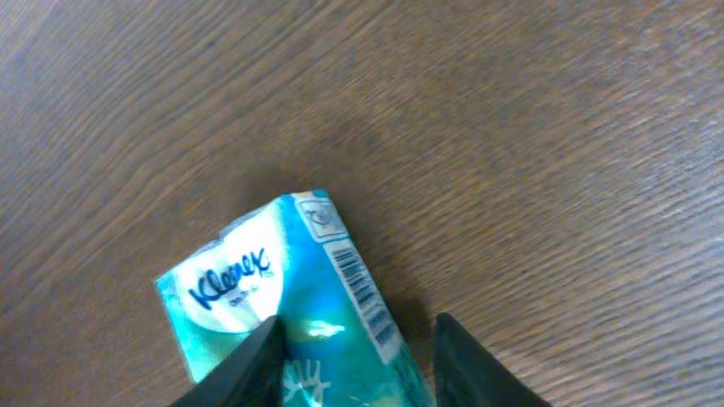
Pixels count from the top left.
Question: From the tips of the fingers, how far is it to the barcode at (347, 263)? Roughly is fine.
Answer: 2cm

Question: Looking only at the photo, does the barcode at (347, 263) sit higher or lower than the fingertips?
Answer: higher

